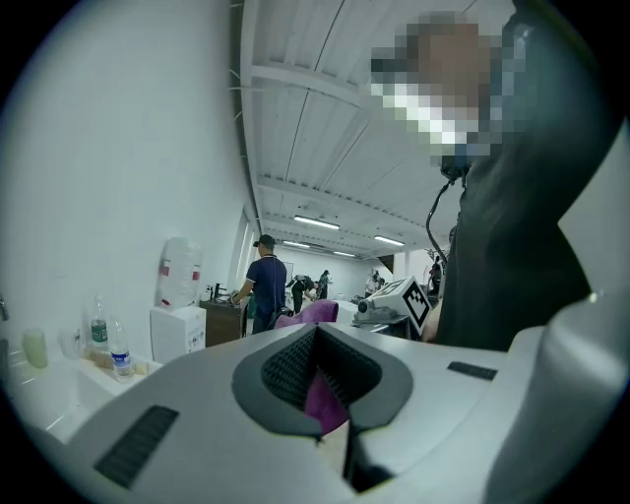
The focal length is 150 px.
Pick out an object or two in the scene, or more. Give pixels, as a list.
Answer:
- cloth [309,313]

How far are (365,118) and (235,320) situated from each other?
268.6 centimetres

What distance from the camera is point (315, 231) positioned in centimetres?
487.5

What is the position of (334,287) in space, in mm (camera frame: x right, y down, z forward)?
(621, 1276, 5147)

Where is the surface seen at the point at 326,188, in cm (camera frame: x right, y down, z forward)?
(19.3, -127.6, 283.1)

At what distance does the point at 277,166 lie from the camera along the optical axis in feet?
7.663

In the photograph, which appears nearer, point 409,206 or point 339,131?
point 339,131

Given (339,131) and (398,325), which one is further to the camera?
(339,131)

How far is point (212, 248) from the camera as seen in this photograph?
1.570 meters

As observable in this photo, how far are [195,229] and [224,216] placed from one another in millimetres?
760

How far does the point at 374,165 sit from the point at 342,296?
4312 millimetres

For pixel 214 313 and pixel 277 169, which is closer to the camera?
pixel 214 313

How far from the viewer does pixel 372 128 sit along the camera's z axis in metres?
1.395

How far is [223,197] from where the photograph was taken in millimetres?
1626

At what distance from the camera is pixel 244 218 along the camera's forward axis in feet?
11.836

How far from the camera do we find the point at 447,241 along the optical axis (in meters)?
3.710

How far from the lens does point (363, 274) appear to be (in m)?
5.430

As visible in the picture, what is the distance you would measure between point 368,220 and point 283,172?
249.2 cm
